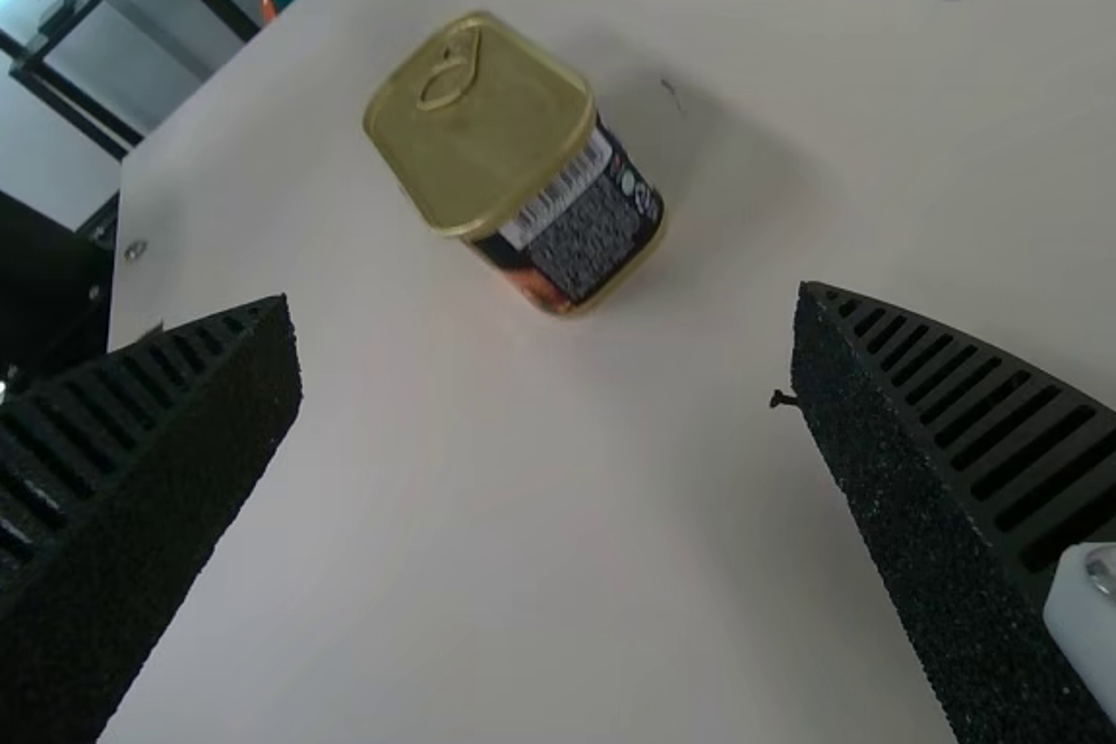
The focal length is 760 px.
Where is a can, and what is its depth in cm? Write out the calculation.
Pixel: (493, 136)
Edge pixels: (448, 235), (592, 91)
Apparent span = √((592 - 448)² + (235 - 91)²) = 204 px
Real span ≈ 5.2 cm
Distance from the camera = focal length × real span / apparent span = 760 × 5.2 / 204 = 19.4 cm
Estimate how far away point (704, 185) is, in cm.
22.7
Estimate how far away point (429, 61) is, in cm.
25.3
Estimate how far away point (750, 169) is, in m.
0.220
